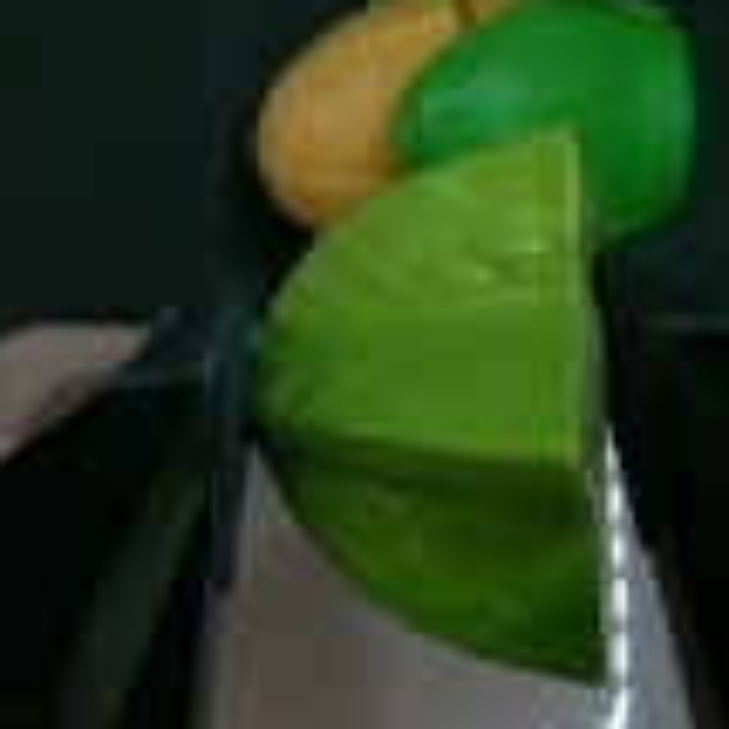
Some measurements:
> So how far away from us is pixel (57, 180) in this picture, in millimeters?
198 mm
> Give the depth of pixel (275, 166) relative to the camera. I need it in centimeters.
18.5 cm
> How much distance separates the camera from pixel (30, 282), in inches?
7.7 in
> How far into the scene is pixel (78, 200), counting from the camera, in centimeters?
19.8 cm
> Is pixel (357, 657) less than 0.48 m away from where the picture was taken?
Yes
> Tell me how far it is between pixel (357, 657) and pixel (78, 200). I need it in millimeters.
81 mm
